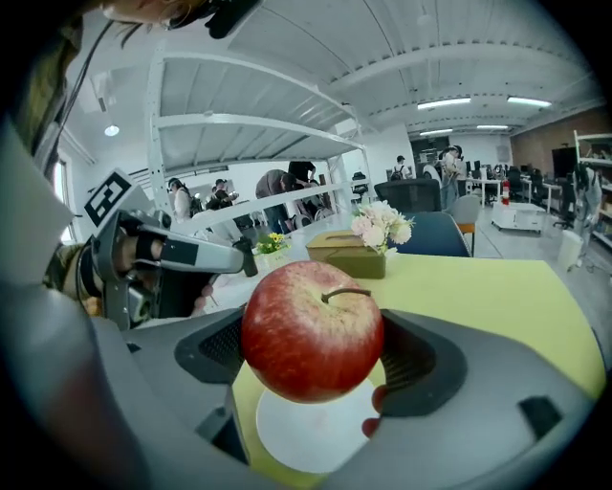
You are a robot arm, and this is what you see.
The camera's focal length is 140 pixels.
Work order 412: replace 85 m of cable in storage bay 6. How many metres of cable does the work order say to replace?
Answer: The work order says to replace 85 m of cable.
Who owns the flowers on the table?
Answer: I can't tell who owns the flowers from this photo.
What's the 3D distance the apple at (313, 331) to the spot at (271, 132)? Use a full sentence.
Answer: As the crow flies, the apple at (313, 331) to the spot at (271, 132) is 1072mm.
How far off is the apple at (313, 331) from whoever took this picture? Use a full sentence.
Answer: The apple at (313, 331) appears at a camera distance of 59mm.
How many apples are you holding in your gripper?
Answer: You asked about apples, and I am holding one.
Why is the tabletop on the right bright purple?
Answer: The tabletop isn't purple; it is yellow-green.
